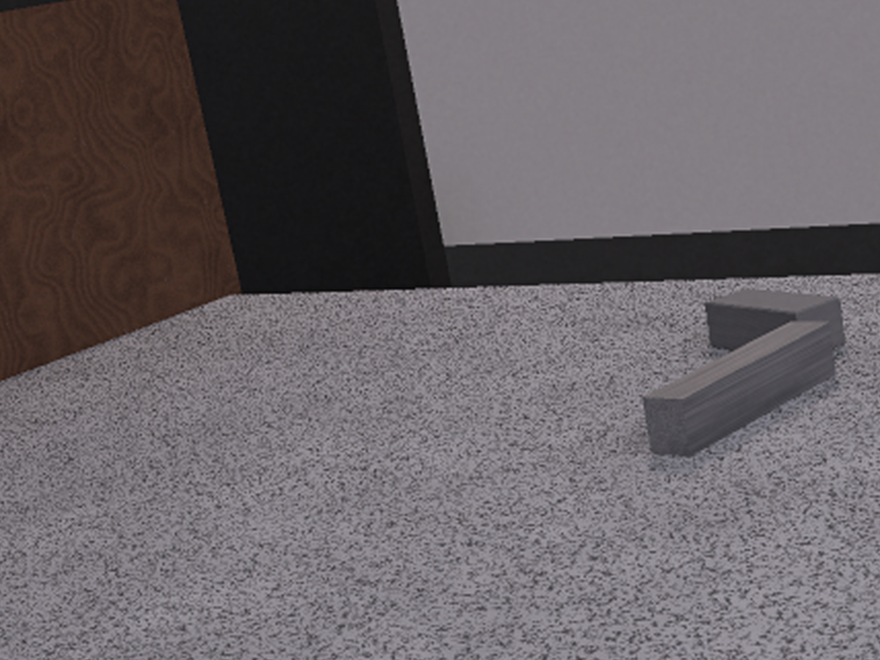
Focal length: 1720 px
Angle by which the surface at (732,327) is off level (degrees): 90
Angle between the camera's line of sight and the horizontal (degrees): 12
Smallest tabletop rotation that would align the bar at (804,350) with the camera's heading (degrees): 46
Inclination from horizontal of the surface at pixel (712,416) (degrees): 90
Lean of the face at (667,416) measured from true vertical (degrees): 0
